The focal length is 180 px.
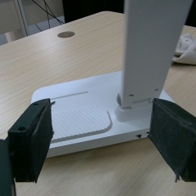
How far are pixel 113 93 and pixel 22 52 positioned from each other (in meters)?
0.29

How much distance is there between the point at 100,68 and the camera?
0.35 m

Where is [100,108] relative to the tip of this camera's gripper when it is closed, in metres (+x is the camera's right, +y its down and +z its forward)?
(0.001, 0.005, 0.104)

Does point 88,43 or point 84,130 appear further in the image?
point 88,43

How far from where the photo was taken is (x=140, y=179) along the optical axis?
0.18 meters

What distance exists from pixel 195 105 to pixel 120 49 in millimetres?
209

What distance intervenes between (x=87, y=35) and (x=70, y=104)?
308 mm

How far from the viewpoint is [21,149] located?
6.8 cm

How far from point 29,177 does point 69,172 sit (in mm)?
121

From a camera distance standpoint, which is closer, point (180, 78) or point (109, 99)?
point (109, 99)

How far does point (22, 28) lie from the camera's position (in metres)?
1.55

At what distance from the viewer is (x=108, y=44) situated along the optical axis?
431 millimetres

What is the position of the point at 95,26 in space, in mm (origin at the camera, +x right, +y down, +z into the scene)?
(-7, -217, 537)

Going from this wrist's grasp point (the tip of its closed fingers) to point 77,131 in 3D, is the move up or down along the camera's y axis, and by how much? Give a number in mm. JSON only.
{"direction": "down", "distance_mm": 28}

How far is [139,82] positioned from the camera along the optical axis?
0.561 ft

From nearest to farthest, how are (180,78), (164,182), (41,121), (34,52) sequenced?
(41,121) < (164,182) < (180,78) < (34,52)

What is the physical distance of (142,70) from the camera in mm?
161

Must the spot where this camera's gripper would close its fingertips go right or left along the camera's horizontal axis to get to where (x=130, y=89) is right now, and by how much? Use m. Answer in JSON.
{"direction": "right", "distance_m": 0.029}

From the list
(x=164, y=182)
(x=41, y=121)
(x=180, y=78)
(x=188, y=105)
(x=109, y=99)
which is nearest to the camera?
(x=41, y=121)

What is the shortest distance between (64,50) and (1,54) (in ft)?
0.50

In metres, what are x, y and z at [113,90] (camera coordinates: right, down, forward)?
(0.020, -0.011, 0.246)

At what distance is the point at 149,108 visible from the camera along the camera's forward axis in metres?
0.20

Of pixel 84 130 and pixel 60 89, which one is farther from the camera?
pixel 60 89

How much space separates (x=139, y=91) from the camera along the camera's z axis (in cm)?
18.0

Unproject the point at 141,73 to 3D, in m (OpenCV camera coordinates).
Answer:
(0.039, -0.022, 0.164)

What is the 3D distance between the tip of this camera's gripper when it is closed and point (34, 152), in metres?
0.05

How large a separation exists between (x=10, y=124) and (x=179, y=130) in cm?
22.4
